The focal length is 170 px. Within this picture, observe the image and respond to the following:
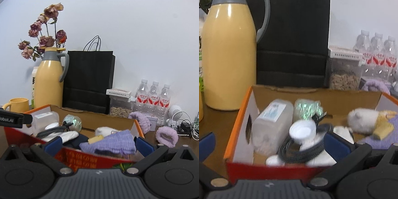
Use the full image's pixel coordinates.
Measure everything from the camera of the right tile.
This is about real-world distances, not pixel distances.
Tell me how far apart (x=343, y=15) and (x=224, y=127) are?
53.7 centimetres

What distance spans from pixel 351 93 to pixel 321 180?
34.5 centimetres

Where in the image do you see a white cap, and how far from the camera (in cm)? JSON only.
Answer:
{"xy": [302, 131], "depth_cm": 25.2}

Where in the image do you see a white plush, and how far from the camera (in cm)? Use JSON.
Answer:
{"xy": [362, 121], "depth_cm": 32.2}

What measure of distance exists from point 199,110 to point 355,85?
0.446 metres

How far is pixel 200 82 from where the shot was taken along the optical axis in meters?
0.444

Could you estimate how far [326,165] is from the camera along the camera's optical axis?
0.157 m

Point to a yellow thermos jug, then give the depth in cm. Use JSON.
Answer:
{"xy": [229, 48], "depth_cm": 33.2}

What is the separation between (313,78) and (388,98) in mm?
232

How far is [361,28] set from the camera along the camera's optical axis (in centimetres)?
57.7

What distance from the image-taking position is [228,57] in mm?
339

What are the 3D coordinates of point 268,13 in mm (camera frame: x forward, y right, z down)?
(342, -62, -193)

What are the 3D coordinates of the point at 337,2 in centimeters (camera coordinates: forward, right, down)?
(53.5, 15.5, -34.6)

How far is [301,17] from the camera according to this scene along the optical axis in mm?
454

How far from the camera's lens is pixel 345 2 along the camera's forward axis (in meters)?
0.536

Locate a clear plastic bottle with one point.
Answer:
(271,121)

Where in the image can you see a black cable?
(301, 153)

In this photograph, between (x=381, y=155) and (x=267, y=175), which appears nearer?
(x=381, y=155)

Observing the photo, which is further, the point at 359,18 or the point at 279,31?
the point at 359,18

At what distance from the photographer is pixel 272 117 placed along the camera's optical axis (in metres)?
0.246

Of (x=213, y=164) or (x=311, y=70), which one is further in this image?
(x=311, y=70)

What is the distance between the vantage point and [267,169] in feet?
0.492
